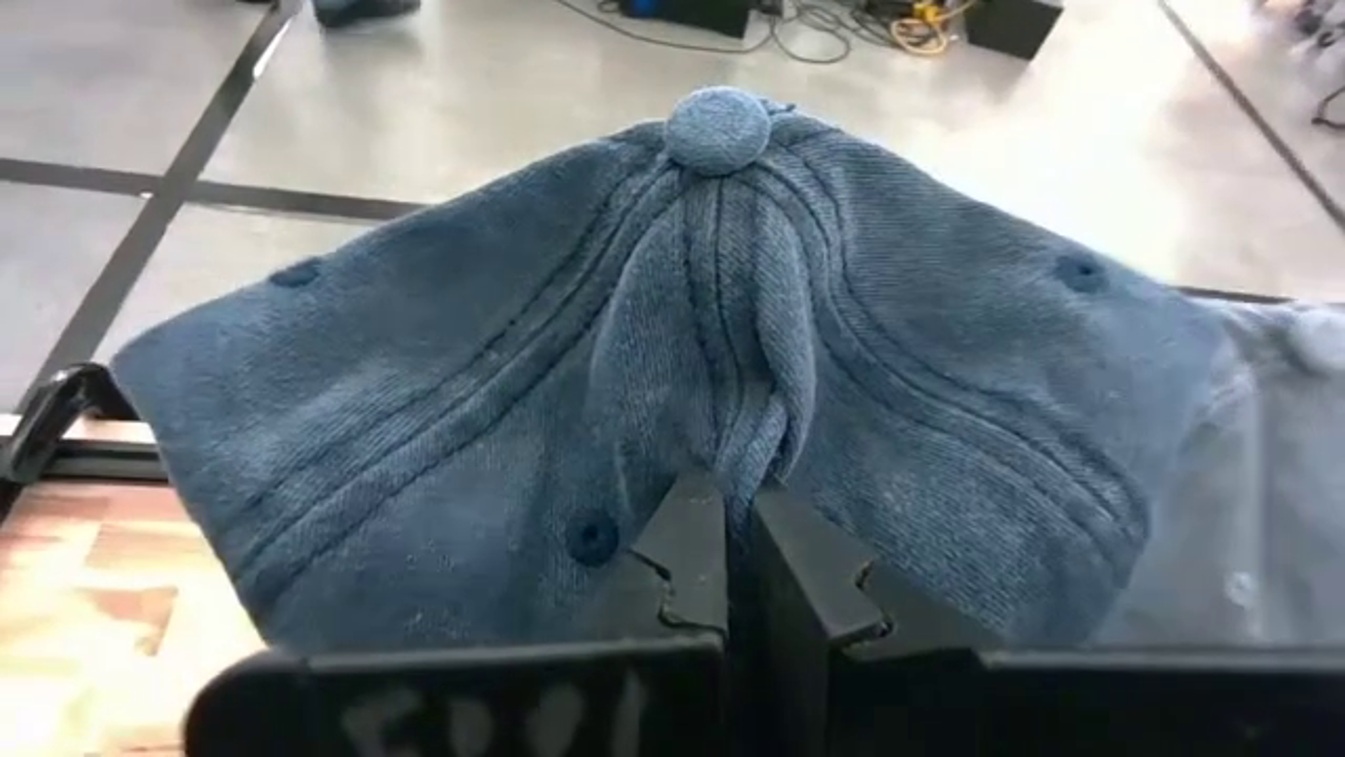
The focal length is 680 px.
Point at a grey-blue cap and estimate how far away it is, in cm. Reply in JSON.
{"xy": [717, 297], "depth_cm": 11.0}
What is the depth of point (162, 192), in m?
1.583
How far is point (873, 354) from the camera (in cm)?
11.6
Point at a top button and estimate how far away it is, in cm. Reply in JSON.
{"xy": [717, 129], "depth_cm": 11.5}
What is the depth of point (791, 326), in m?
0.108
